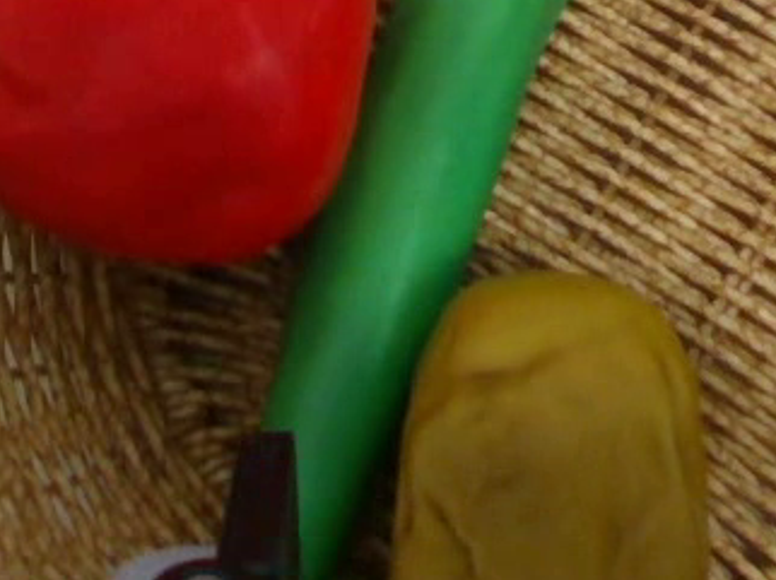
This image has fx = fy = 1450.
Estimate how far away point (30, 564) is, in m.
0.23
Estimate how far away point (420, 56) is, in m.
0.26
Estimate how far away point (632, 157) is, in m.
0.27
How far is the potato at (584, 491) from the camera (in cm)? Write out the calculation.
True size ~ 4.5 cm
Edge pixels: (396, 485), (707, 496)
Size in pixels = sqrt((707 - 396)**2 + (496 - 485)**2) = 311 px
Depth = focal length * true size / size in pixels = 1450 * 4.5 / 311 = 21.0 cm
